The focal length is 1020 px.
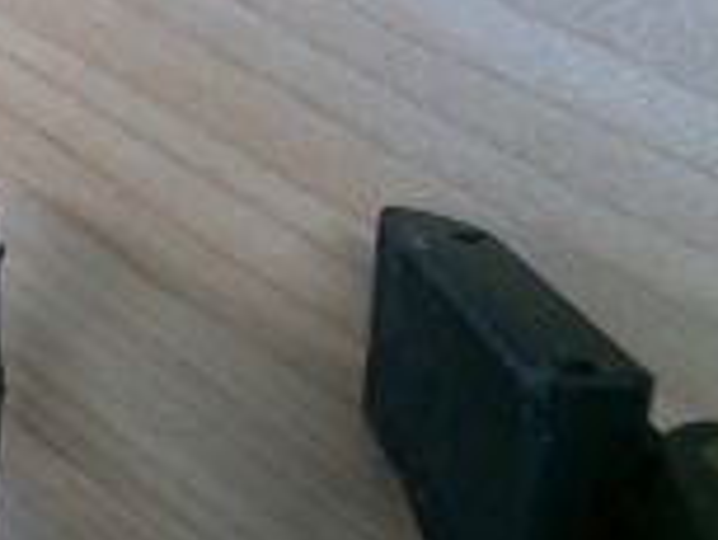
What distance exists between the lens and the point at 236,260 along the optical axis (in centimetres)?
11.2

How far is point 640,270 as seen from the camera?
119 millimetres

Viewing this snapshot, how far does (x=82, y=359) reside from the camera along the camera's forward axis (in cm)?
11.0

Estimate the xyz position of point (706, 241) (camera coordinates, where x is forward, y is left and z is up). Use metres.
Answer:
(0.120, -0.035, 0.003)

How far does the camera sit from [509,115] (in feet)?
0.382

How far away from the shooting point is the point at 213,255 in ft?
0.366

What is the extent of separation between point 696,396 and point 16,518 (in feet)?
0.243

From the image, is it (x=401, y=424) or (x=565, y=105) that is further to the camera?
(x=565, y=105)

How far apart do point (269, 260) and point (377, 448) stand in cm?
2.3

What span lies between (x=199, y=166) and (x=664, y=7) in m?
0.052

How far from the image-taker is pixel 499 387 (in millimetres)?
75

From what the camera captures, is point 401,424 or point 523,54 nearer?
point 401,424

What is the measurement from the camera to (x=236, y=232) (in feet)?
0.368

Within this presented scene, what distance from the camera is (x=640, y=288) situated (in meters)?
0.119

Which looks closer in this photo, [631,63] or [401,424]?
[401,424]

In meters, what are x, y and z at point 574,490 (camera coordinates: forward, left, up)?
(0.074, -0.014, -0.014)

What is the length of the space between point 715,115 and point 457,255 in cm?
4.8

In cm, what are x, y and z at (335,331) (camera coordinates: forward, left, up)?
(11.4, 0.3, -0.7)

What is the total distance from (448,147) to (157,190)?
0.104 feet

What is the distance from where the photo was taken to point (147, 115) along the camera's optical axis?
0.110 meters
